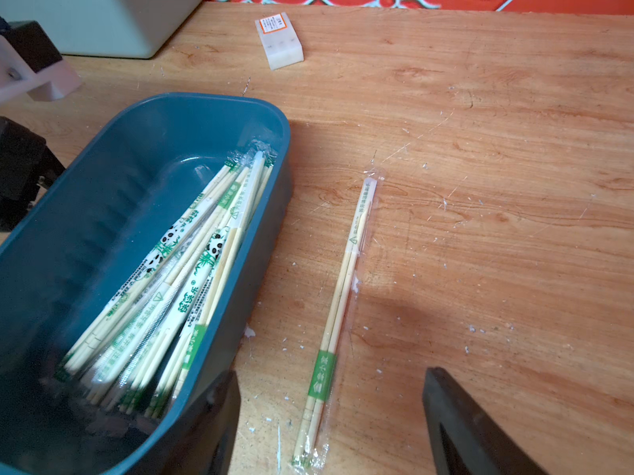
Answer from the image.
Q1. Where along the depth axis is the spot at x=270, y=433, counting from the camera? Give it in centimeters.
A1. 17

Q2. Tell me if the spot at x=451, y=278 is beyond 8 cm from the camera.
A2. Yes

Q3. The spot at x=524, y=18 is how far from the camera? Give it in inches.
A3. 14

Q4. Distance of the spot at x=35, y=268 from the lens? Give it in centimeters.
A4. 20

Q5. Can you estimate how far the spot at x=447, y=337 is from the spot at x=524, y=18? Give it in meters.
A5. 0.44

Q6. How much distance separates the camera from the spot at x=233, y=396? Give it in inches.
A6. 4

